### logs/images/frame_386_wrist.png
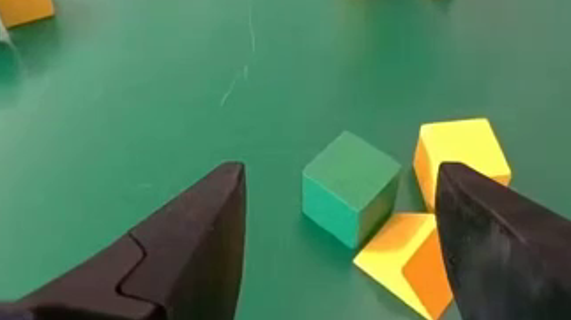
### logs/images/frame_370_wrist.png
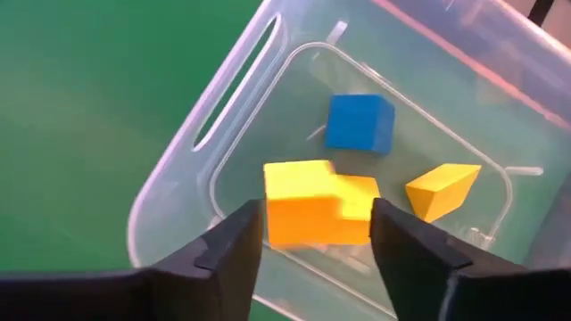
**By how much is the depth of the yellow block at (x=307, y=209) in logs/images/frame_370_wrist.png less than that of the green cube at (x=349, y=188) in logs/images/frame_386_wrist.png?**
9.7 cm

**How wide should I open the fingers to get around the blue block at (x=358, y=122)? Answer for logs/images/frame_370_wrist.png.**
3.8 cm

